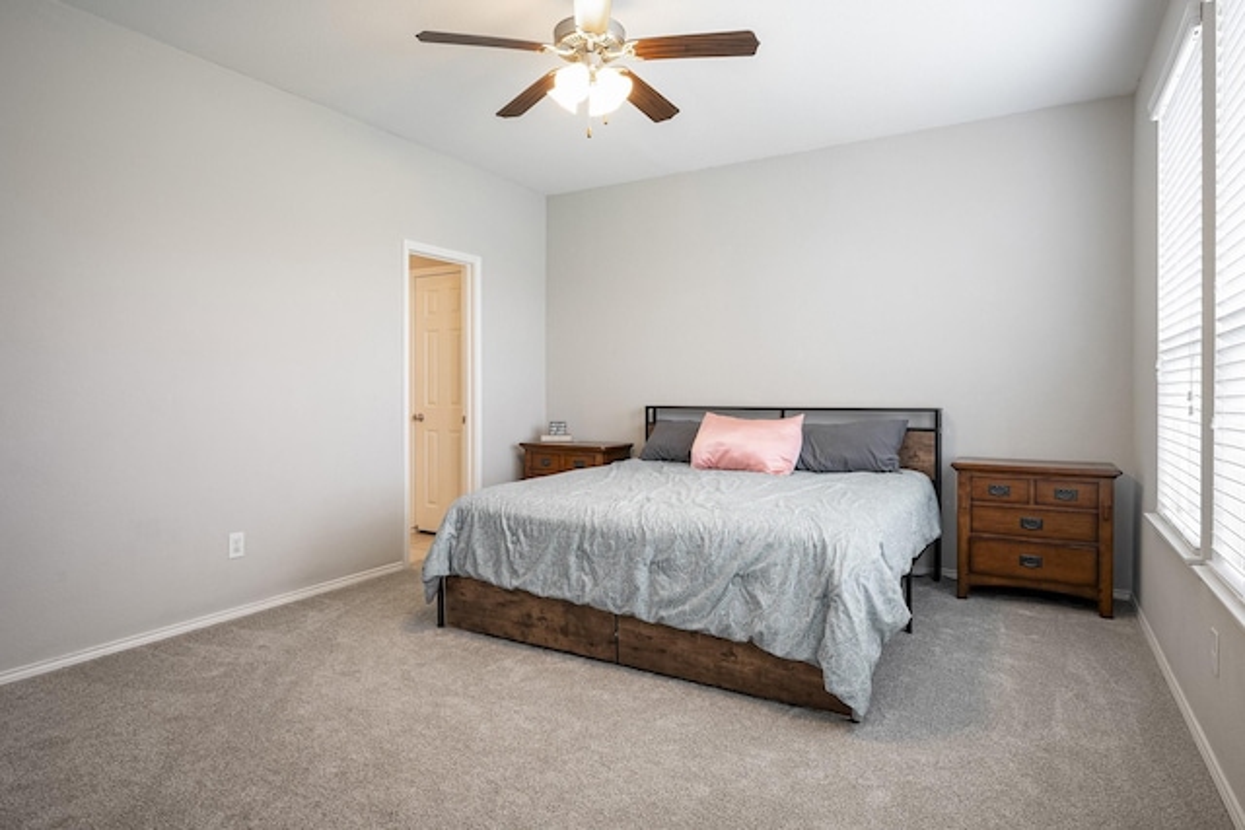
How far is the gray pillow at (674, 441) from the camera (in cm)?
446.9
